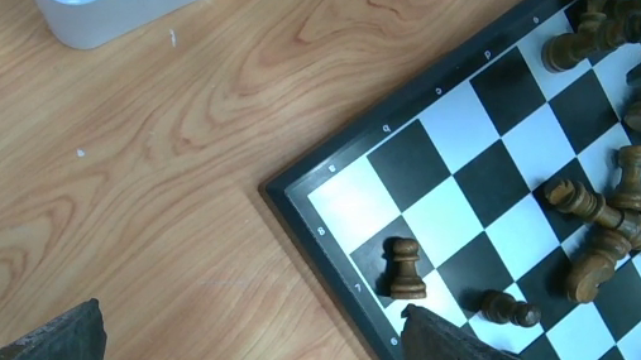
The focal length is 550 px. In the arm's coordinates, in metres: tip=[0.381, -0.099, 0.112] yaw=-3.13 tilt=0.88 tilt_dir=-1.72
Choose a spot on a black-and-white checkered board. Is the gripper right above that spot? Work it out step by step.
Black-and-white checkered board: at (431, 173)
Spot straight below the gripper: (208, 282)
Gap right in the picture ≈ 0.102 m
Gap up in the picture ≈ 0.052 m
Picture right, in the arm's axes = (cos(yaw), sin(yaw)) = (cos(-3.13), sin(-3.13)) = (-1.000, -0.012)
Picture up, in the arm's axes = (-sin(yaw), cos(yaw)) = (0.012, -1.000)
Move = gap right × picture right + gap up × picture up = 0.102 × (-1.000, -0.012) + 0.052 × (0.012, -1.000) = (-0.101, -0.053) m
Goal = tip + move = (0.381, -0.099) + (-0.101, -0.053) = (0.280, -0.152) m
Length of the move = √((-0.101)² + (-0.053)²) = 0.114 m
Lined up (within 0.02 m)? 0.114 ≥ 0.02, so no
